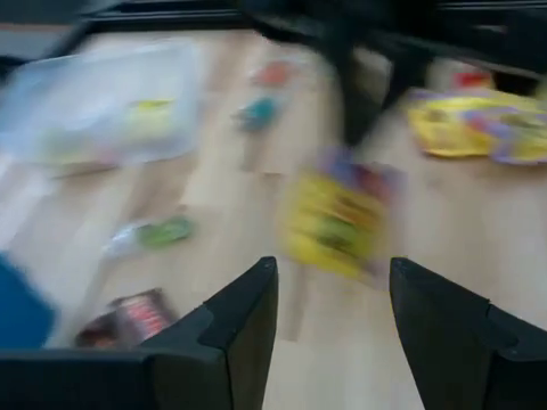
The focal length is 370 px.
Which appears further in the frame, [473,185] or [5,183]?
[5,183]

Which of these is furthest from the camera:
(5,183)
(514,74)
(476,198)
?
(5,183)

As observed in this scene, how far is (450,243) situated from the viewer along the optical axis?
27.8cm

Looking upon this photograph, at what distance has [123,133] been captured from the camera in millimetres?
365

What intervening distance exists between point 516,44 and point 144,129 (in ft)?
1.017

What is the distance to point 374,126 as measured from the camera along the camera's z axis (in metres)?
0.207

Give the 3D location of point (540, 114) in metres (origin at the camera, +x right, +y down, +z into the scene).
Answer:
(0.264, -0.090, 0.344)

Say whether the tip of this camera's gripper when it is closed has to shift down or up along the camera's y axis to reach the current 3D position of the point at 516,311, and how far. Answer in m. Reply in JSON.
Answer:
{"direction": "down", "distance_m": 0.053}

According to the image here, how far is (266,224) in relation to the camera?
319 millimetres

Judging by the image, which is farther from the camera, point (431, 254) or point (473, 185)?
point (473, 185)

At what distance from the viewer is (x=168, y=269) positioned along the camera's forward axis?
307 millimetres

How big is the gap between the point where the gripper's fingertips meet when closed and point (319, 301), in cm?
16.8

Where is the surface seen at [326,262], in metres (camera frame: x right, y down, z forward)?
(0.030, 0.032, 0.205)

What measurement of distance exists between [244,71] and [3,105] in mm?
256

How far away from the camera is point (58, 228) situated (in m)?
0.355

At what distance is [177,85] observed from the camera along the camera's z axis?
16.98 inches

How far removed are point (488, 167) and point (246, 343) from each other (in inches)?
12.73

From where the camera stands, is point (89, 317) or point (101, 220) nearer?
point (89, 317)

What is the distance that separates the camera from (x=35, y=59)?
20.44 inches

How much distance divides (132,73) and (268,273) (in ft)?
1.382

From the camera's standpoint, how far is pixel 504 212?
28.7 cm

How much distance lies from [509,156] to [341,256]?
20.4cm

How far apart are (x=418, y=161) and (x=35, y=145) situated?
0.361m

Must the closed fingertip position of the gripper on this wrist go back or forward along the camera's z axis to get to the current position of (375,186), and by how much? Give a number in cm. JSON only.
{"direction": "forward", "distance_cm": 11.1}

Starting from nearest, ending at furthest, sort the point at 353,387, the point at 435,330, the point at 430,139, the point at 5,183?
the point at 435,330, the point at 353,387, the point at 430,139, the point at 5,183

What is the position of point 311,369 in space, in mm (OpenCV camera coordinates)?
(25, 108, 239)

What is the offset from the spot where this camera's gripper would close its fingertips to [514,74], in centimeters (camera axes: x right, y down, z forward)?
(11.5, -9.3, 8.6)
